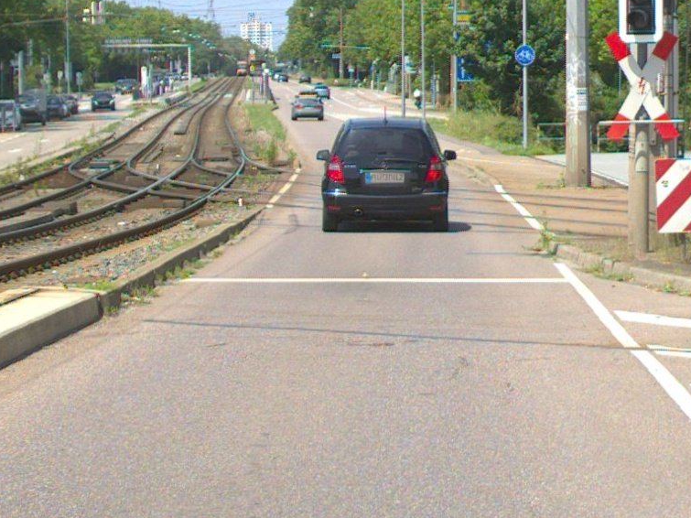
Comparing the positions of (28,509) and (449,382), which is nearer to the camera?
(28,509)

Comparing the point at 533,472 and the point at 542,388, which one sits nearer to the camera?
the point at 533,472

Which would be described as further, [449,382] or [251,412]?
[449,382]

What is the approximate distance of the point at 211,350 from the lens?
871 inches

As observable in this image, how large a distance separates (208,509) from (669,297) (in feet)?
52.4

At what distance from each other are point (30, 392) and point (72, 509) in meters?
5.85

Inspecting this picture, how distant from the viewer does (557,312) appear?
26684mm

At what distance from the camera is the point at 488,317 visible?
2607 centimetres

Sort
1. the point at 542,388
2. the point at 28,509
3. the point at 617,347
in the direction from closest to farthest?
the point at 28,509 < the point at 542,388 < the point at 617,347

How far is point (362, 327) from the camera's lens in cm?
2482

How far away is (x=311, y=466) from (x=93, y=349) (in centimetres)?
773

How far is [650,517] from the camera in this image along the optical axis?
493 inches

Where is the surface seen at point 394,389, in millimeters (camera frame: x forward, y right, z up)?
(18776, 292, -772)

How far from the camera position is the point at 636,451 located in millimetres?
15080

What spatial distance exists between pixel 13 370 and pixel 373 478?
6507 millimetres

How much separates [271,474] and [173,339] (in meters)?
9.21

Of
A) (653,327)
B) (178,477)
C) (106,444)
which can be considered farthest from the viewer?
(653,327)

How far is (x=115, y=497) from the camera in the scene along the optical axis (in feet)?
43.2

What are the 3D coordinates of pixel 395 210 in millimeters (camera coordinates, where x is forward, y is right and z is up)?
(42463, 681, 655)

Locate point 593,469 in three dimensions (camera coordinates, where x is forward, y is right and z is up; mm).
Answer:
(14372, 1139, -958)

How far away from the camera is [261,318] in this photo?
85.6 ft

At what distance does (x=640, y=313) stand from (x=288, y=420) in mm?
10240

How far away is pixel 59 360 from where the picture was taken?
21149mm
